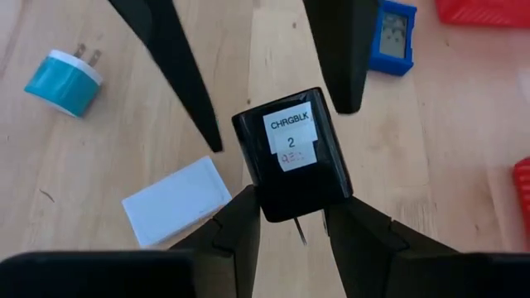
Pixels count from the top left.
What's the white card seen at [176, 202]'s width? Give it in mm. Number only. 35
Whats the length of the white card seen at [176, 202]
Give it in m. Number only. 0.062
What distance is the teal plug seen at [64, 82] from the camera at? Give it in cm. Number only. 17.6
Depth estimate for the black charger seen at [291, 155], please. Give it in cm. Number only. 8.6
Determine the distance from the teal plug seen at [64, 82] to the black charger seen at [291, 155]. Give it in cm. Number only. 17.4
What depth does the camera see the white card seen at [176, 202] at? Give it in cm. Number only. 17.0
